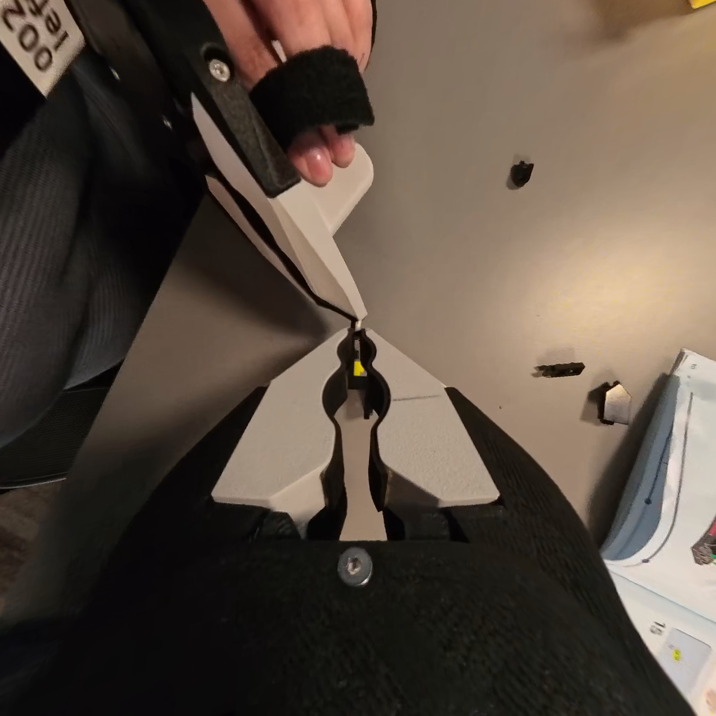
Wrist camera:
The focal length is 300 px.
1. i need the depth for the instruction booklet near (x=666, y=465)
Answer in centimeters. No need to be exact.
15cm.
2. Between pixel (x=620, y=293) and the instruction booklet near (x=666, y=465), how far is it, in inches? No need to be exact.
4in.
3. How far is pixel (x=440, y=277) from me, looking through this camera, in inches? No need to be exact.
7in.
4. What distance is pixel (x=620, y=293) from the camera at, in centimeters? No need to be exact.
17cm.
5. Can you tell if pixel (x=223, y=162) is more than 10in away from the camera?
No.
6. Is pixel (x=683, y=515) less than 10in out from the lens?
Yes.
